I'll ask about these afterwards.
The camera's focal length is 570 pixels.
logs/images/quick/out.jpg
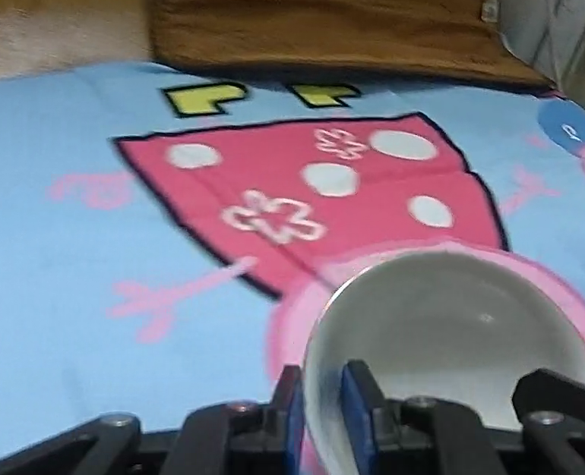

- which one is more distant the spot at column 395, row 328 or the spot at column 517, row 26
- The spot at column 517, row 26 is deeper.
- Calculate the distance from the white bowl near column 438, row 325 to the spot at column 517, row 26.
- Approximately 55.4 centimetres.
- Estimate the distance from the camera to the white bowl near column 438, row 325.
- 16.8 centimetres or so.
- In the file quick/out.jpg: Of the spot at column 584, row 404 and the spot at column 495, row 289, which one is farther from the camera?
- The spot at column 495, row 289, I'd say.
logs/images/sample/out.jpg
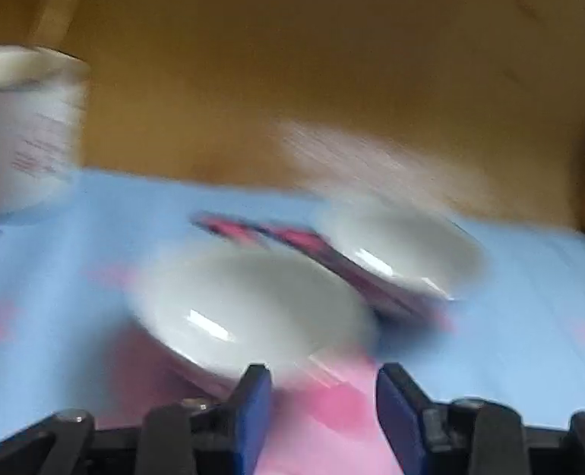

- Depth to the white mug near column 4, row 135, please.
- Estimated at 28.3 centimetres.
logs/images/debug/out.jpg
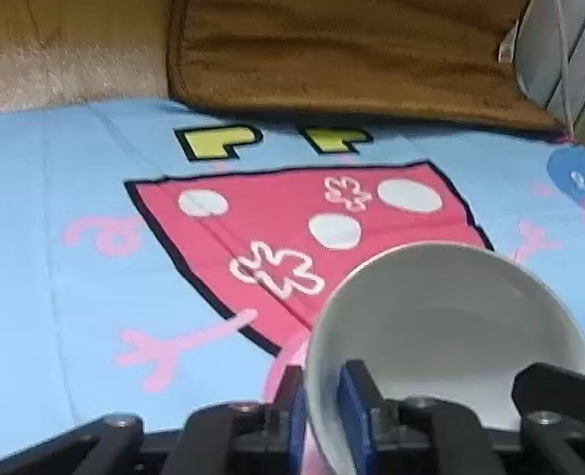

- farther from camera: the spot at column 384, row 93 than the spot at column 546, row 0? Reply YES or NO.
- NO.
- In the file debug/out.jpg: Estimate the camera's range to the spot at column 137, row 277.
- 25.0 centimetres.
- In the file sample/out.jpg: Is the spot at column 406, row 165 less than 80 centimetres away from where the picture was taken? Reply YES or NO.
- YES.
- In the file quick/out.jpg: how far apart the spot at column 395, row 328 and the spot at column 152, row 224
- Roughly 12.6 centimetres in a straight line.
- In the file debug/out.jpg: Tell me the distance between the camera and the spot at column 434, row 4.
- Somewhere near 49.3 centimetres.
